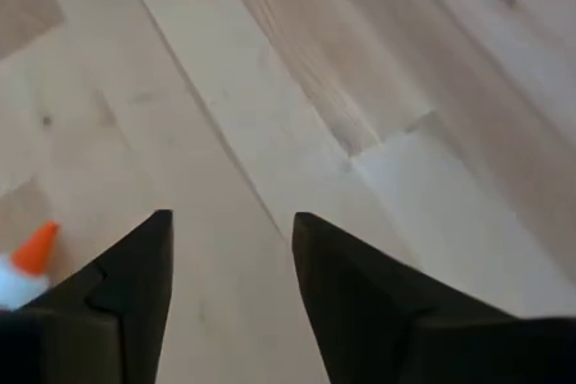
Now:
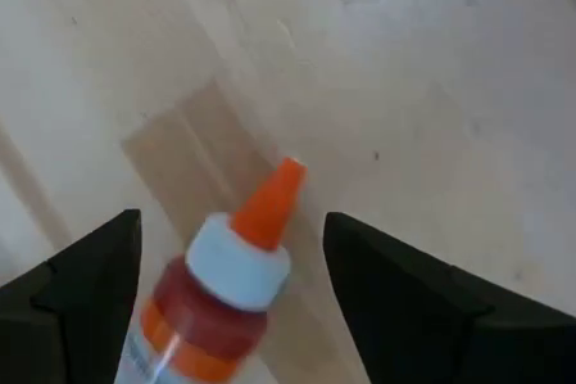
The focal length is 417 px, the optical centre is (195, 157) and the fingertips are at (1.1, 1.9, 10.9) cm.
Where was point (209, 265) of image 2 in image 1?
out of view
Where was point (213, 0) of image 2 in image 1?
[41, 134]
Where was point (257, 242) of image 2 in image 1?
[29, 270]
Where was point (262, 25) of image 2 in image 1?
[64, 148]
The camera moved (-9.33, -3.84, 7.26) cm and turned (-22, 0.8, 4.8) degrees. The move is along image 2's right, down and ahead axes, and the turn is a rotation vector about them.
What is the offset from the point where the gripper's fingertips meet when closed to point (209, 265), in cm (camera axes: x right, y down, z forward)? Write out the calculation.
Same point in image 1: out of view, so can't triangulate
Depth by eye ≈ 10.8 cm
Right of the camera = (x − centre x) × depth / focal length = (209 − 195) × 10.8 / 417 = 0.4 cm
Down from the camera = (y − centre y) × depth / focal length = (265 − 157) × 10.8 / 417 = 2.8 cm
Offset = (right, down, depth) − fingertips = (0.4, 2.8, 10.8) − (1.1, 1.9, 10.9) = (-0.7, 0.9, -0.1) cm
If I closed now, would that point be between the fingertips? yes
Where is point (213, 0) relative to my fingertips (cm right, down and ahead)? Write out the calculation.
Same point in image 1: (41, 134)
Lens distortion: small
Without the rotation = (41, 134) rotated by (22, -0.8, -4.8) degrees = (10, -24)
Parallax in x = 10 − 213 = -203 px
Pixels from centre = 10 − 195 = -185 px
Depth = (focal length × move right − pixels from centre × move ahead) / parallax = (417 × (-9.33) − (-185) × 7.26) / (-203) = (-3890.61 − (-1343.1)) / (-203) = -2547.51 / (-203) = 12.5 cm
Right of the camera = (x − centre x) × depth / focal length = (213 − 195) × 12.5 / 417 = 0.5 cm
Down from the camera = (y − centre y) × depth / focal length = (0 − 157) × 12.5 / 417 = -4.7 cm
Offset = (right, down, depth) − fingertips = (0.5, -4.7, 12.5) − (1.1, 1.9, 10.9) = (-0.6, -6.6, 1.6) cm
If I closed now, would that point be between the fingertips? no
